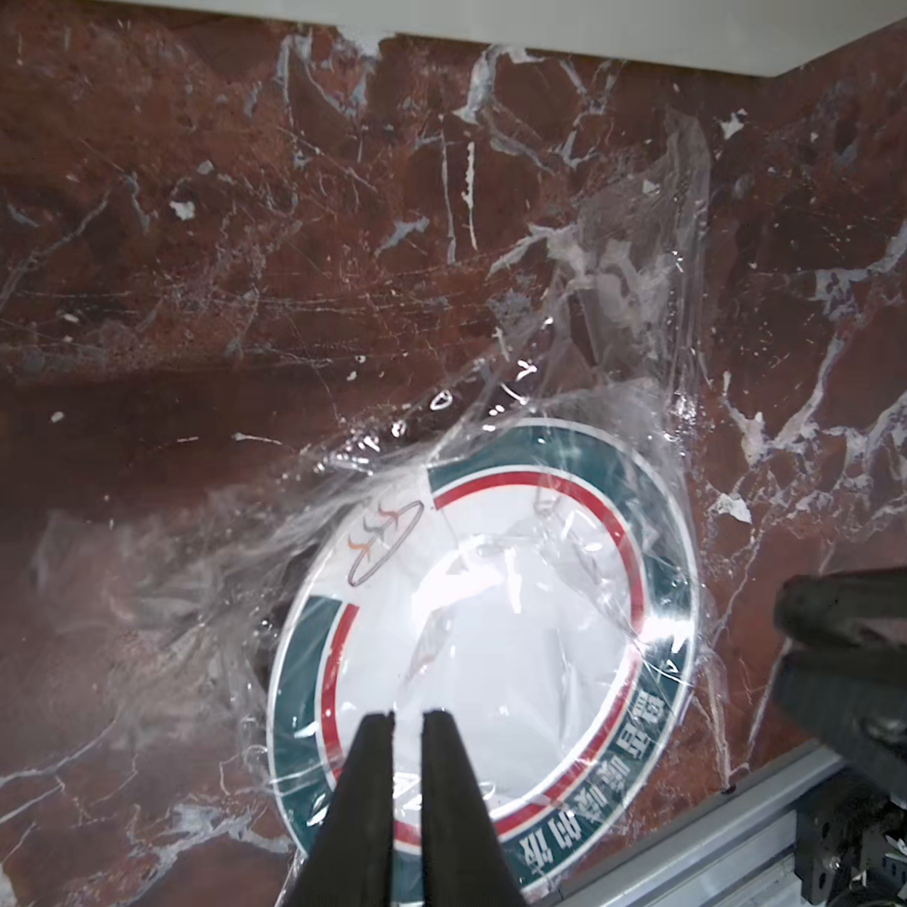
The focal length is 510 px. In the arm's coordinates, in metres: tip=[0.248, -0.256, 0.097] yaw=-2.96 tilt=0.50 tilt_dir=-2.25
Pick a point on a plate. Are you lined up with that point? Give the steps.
Plate: pixel (497, 596)
Spot straight below the gripper: (320, 591)
Gap right in the image ~ 0.072 m
Gap up in the image ~ -0.017 m
Image right, in the arm's axes = (cos(yaw), sin(yaw)) = (cos(-2.96), sin(-2.96)) = (-0.984, -0.181)
Image up, in the arm's axes = (-sin(yaw), cos(yaw)) = (0.181, -0.984)
Move = gap right * image right + gap up * image up = 0.072 * (-0.984, -0.181) + (-0.017) * (0.181, -0.984) = (-0.074, 0.004) m
Target = tip + move = (0.248, -0.256) + (-0.074, 0.004) = (0.174, -0.252) m
Length of the move = sqrt((-0.074)**2 + 0.004**2) = 0.074 m
Lined up (within 0.02 m)? 0.074 >= 0.02, so no
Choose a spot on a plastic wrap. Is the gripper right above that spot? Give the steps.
Plastic wrap: pixel (462, 561)
Spot straight below the gripper: (320, 591)
Gap right in the image ~ 0.056 m
Gap up in the image ~ -0.001 m
Image right, in the arm's axes = (cos(yaw), sin(yaw)) = (cos(-2.96), sin(-2.96)) = (-0.984, -0.181)
Image up, in the arm's axes = (-sin(yaw), cos(yaw)) = (0.181, -0.984)
Move = gap right * image right + gap up * image up = 0.056 * (-0.984, -0.181) + (-0.001) * (0.181, -0.984) = (-0.055, -0.009) m
Target = tip + move = (0.248, -0.256) + (-0.055, -0.009) = (0.193, -0.265) m
Length of the move = sqrt((-0.055)**2 + (-0.009)**2) = 0.056 m
Lined up (within 0.02 m)? 0.056 >= 0.02, so no
